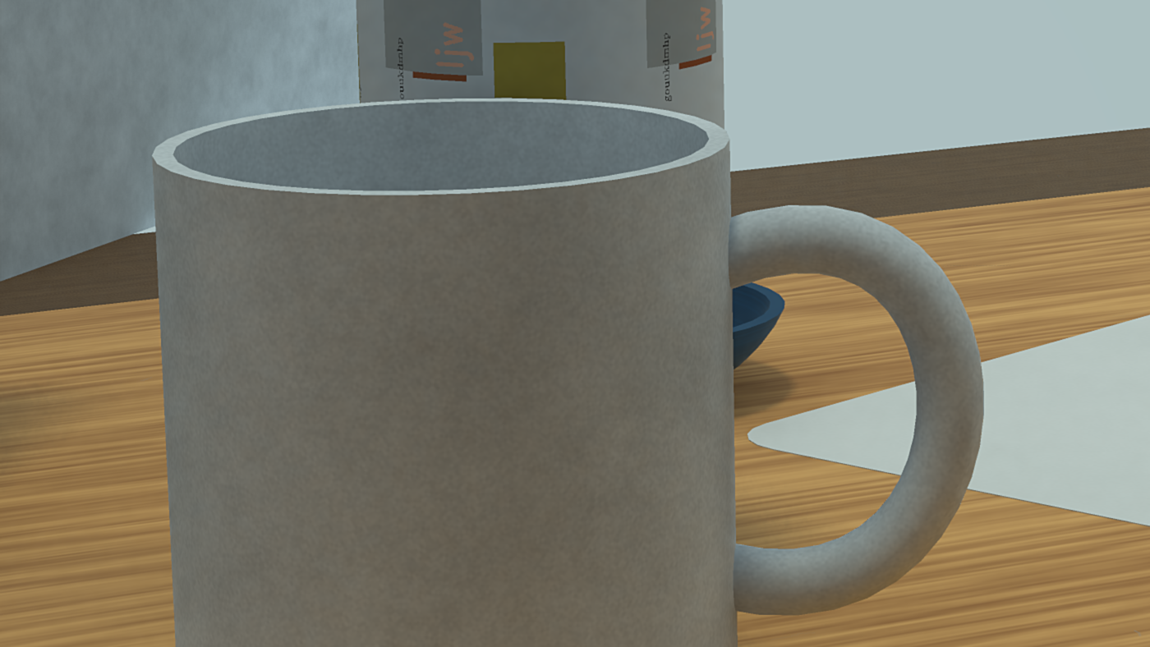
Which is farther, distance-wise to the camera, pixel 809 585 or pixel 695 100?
pixel 695 100

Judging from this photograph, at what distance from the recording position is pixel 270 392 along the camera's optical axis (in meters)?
0.527

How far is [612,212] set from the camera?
0.522 metres

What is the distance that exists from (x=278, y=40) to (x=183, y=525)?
512.6 centimetres

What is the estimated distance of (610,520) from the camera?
20.88 inches

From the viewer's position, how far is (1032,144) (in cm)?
584.0

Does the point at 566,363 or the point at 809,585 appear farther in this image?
the point at 809,585

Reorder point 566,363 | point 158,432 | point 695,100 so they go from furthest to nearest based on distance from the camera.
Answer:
point 158,432 > point 695,100 > point 566,363

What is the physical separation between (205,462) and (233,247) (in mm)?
33

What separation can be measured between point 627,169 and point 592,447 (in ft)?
0.229

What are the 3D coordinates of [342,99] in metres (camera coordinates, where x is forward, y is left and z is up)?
(5.840, 0.356, 0.343)

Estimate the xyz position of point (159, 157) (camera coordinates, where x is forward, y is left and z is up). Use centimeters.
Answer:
(54.8, 6.0, 2.4)

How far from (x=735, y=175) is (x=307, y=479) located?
512.1 centimetres

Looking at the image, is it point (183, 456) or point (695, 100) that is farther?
point (695, 100)

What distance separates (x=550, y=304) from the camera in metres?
0.520

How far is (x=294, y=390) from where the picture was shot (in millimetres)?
524

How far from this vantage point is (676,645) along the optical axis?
543 millimetres

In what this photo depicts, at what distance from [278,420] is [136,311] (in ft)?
1.137

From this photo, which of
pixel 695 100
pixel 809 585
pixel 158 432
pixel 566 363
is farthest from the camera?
pixel 158 432

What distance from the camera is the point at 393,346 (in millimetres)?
518

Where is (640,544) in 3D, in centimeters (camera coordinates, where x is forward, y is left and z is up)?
(53.4, -0.9, -3.1)

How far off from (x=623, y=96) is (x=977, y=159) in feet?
16.907

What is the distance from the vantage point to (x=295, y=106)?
570.1cm
